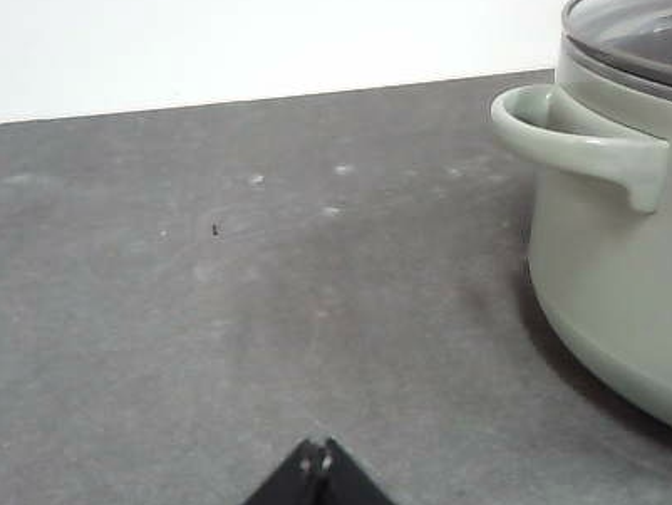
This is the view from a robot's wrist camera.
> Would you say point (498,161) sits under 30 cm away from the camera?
No.
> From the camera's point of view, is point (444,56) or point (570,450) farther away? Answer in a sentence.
Between point (570,450) and point (444,56), the object deeper in the scene is point (444,56).
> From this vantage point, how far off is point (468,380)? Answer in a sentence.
Point (468,380) appears at a camera distance of 33.6 cm.
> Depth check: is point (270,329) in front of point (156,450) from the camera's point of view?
No.
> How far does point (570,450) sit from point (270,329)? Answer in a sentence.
Point (570,450) lies at a distance from point (270,329) of about 15.7 cm.
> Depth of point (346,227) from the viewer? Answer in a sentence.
Looking through the camera, point (346,227) is about 48.1 cm away.
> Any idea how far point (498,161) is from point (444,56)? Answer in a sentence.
Point (444,56) lies at a distance from point (498,161) of about 23.6 cm.
